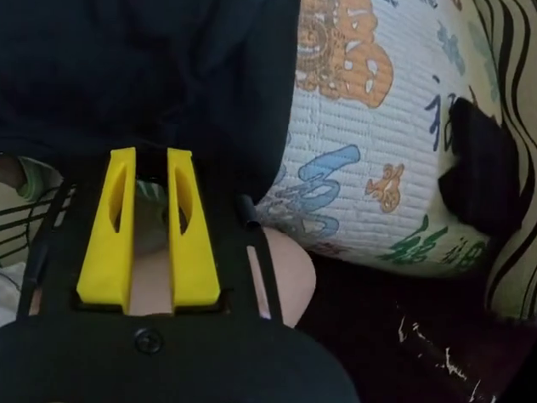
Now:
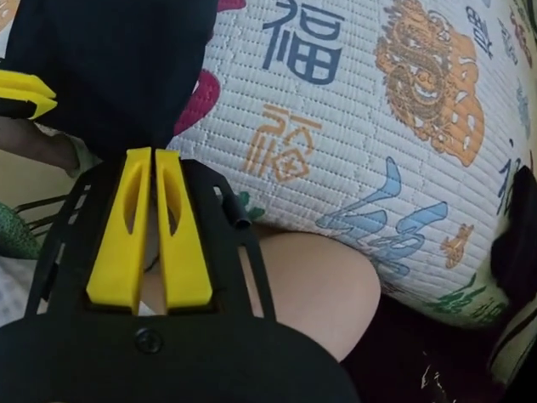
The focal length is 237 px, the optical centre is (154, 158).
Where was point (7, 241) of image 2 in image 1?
out of view
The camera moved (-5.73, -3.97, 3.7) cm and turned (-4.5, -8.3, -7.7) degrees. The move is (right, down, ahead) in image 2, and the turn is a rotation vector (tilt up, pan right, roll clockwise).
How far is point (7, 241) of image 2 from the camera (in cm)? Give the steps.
Match in image 1: out of view, so can't triangulate
Depth ≈ 28.8 cm
